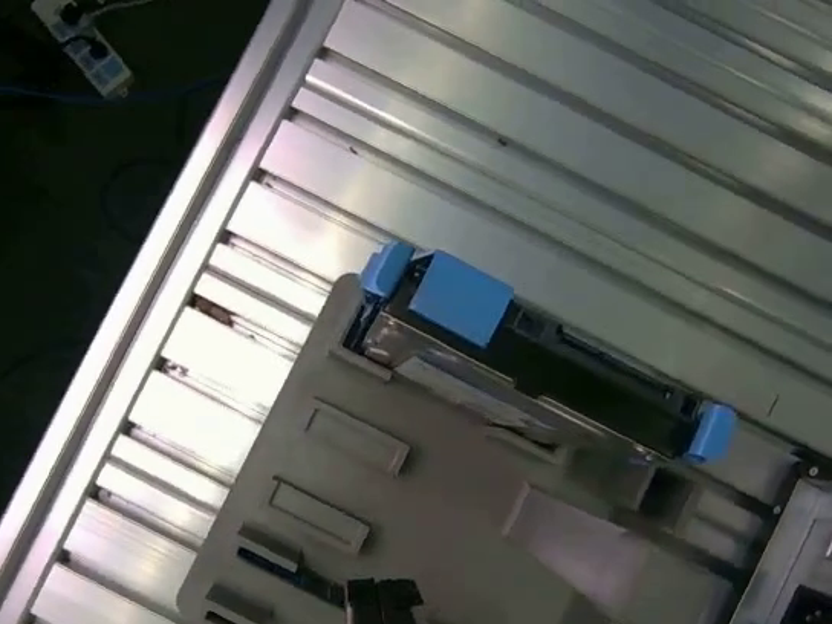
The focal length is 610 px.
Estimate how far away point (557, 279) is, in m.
0.342
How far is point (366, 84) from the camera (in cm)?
34.6
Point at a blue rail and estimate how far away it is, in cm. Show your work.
Pixel: (710, 433)
Edges: (701, 464), (724, 406)
Size in pixels = sqrt((724 - 701)^2 + (464 - 406)^2) = 62 px
True size ≈ 1.8 cm
Distance = focal length * true size / size in pixels = 610 * 1.8 / 62 = 17.7 cm
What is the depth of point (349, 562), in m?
0.326
